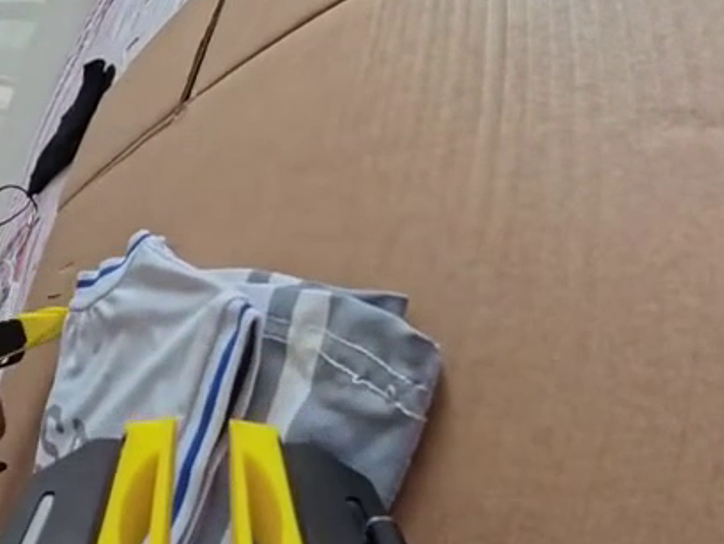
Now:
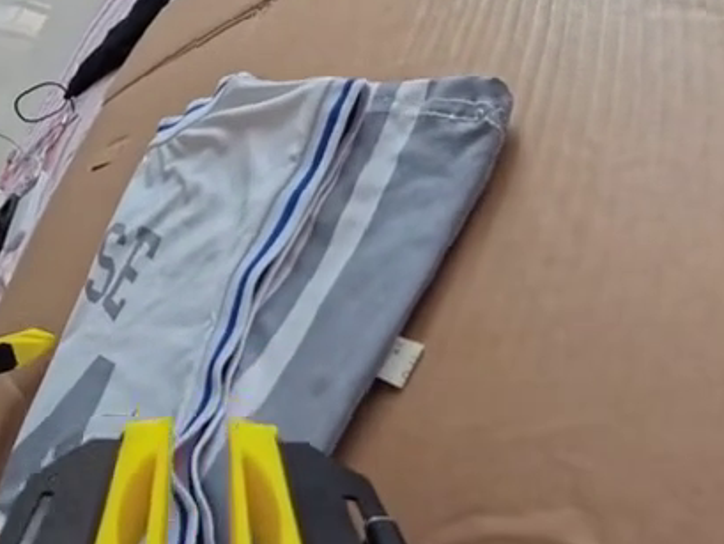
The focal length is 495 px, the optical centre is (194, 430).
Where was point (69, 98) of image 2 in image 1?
[31, 197]
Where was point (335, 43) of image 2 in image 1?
[246, 180]
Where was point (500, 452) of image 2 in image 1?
out of view
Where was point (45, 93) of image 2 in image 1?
[6, 196]
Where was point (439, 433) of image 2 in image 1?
out of view
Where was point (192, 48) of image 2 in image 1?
[124, 157]
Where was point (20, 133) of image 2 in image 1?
out of view
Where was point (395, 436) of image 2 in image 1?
out of view
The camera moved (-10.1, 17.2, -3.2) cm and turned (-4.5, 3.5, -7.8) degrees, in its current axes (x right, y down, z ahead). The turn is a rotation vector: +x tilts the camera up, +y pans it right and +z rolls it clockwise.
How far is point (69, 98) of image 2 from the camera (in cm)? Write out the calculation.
Match in image 1: (31, 197)
Lens distortion: too large to triangulate
Depth by eye ≈ 165.2 cm
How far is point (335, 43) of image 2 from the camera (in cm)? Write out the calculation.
Match in image 1: (246, 180)
Lens distortion: too large to triangulate
Depth by eye ≈ 44.5 cm
